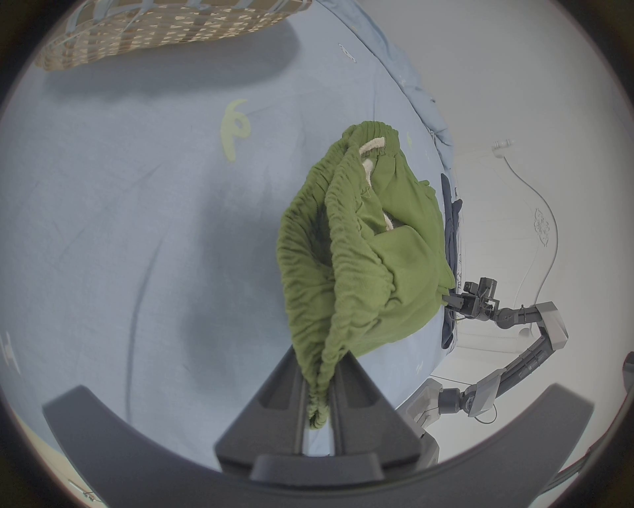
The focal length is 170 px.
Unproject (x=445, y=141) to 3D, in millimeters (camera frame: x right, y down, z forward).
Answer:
(660, -586, 656)

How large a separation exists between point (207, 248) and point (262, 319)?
0.177 feet

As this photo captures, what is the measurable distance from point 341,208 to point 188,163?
9.1 cm

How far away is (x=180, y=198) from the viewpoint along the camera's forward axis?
0.074 m

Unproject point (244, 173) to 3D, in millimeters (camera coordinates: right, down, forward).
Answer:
(-47, -51, 98)

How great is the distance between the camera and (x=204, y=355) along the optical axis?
76 millimetres

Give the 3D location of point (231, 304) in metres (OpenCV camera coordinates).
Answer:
(-0.050, 0.029, 0.091)

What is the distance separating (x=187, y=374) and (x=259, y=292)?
6.6cm

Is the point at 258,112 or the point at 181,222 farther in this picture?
the point at 258,112

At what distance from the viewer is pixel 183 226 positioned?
0.075 metres

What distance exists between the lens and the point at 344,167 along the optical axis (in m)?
0.090

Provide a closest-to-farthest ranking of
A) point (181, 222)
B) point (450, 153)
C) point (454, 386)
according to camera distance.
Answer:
point (181, 222)
point (454, 386)
point (450, 153)

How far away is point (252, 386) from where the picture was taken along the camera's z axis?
0.091 meters

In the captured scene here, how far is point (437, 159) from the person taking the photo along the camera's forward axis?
625mm

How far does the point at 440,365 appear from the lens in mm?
540

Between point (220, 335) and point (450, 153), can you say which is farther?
point (450, 153)

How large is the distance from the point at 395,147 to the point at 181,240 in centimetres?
18.4

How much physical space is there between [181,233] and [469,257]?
1201 mm

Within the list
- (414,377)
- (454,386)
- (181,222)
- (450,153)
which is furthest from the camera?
(450,153)

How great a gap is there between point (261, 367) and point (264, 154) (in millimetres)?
146

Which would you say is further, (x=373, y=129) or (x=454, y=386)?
(x=454, y=386)

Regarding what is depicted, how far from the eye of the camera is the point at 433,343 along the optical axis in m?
0.412

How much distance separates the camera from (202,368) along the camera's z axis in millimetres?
74
